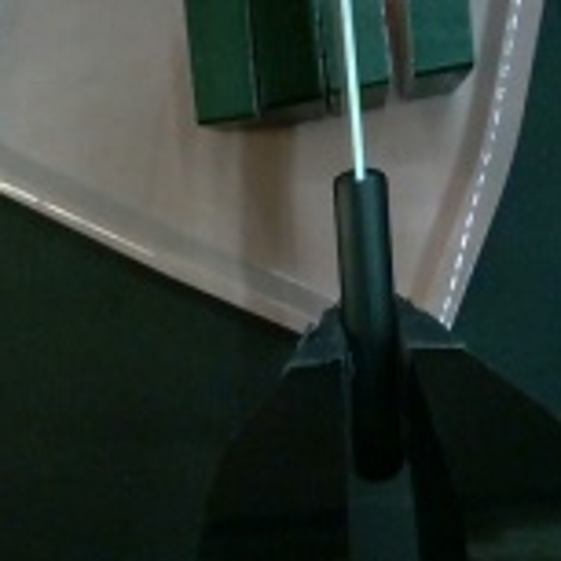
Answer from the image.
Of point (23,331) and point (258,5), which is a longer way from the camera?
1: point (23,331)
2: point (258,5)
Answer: 1
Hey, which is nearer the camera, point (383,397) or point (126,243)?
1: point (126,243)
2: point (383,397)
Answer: 2
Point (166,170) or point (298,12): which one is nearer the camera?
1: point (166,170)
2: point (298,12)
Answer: 2
